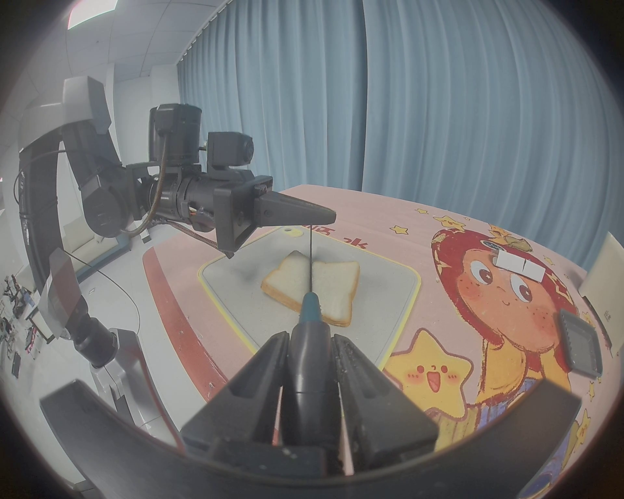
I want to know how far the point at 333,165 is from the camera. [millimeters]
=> 1039
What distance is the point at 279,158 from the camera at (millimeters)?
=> 1300
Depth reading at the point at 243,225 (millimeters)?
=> 131
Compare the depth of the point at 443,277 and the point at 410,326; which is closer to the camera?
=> point at 410,326
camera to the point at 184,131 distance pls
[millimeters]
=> 115
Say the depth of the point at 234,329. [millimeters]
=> 148
